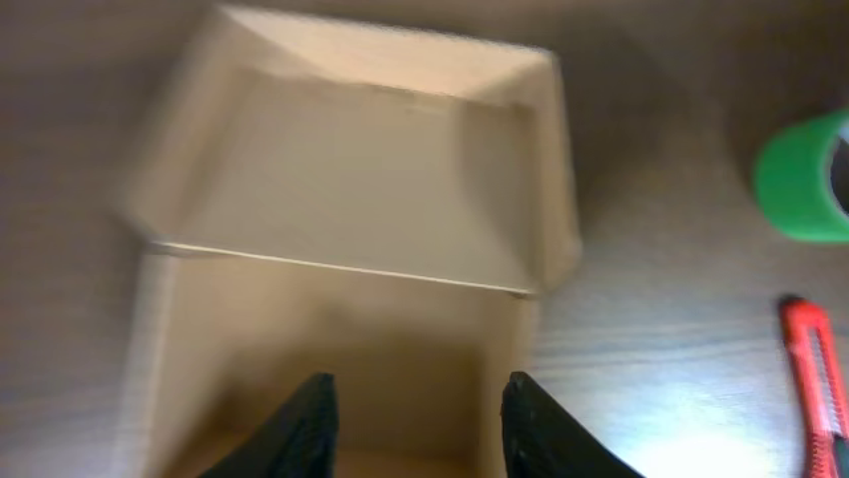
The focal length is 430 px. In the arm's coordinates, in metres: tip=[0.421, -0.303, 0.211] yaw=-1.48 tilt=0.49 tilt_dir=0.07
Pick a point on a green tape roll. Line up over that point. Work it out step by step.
Green tape roll: pixel (803, 170)
Spot straight below the gripper: (420, 296)
Gap right in the image: about 0.245 m
Gap up in the image: about 0.087 m
Image right, in the arm's axes = (cos(yaw), sin(yaw)) = (cos(-1.48), sin(-1.48)) = (0.091, -0.996)
Image up, in the arm's axes = (-sin(yaw), cos(yaw)) = (0.996, 0.091)
Move = gap right * image right + gap up * image up = 0.245 * (0.091, -0.996) + 0.087 * (0.996, 0.091) = (0.109, -0.236) m
Goal = tip + move = (0.421, -0.303) + (0.109, -0.236) = (0.530, -0.539) m
Distance to move = sqrt(0.109^2 + (-0.236)^2) = 0.260 m
Lined up already (within 0.02 m)? 0.260 >= 0.02, so no
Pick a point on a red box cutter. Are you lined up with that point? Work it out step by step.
Red box cutter: pixel (809, 337)
Spot straight below the gripper: (420, 296)
Gap right in the image: about 0.281 m
Gap up in the image: about -0.026 m
Image right, in the arm's axes = (cos(yaw), sin(yaw)) = (cos(-1.48), sin(-1.48)) = (0.091, -0.996)
Image up, in the arm's axes = (-sin(yaw), cos(yaw)) = (0.996, 0.091)
Move = gap right * image right + gap up * image up = 0.281 * (0.091, -0.996) + (-0.026) * (0.996, 0.091) = (0.000, -0.282) m
Goal = tip + move = (0.421, -0.303) + (0.000, -0.282) = (0.421, -0.585) m
Distance to move = sqrt(0.000^2 + (-0.282)^2) = 0.282 m
Lined up (within 0.02 m)? 0.282 >= 0.02, so no
